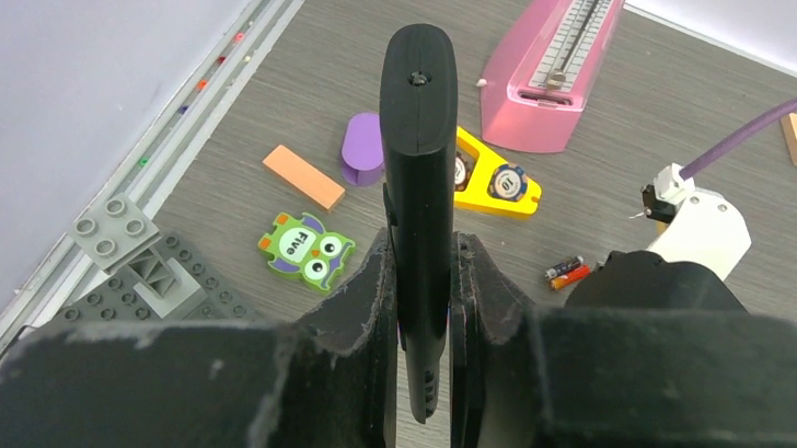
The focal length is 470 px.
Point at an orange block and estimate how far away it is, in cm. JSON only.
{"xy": [288, 165], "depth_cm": 42.6}
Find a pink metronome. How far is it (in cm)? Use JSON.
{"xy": [542, 67], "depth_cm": 43.3}
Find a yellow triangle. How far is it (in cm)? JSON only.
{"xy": [471, 198], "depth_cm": 44.7}
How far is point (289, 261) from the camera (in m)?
0.381
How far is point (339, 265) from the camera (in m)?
0.390
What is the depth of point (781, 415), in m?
0.031
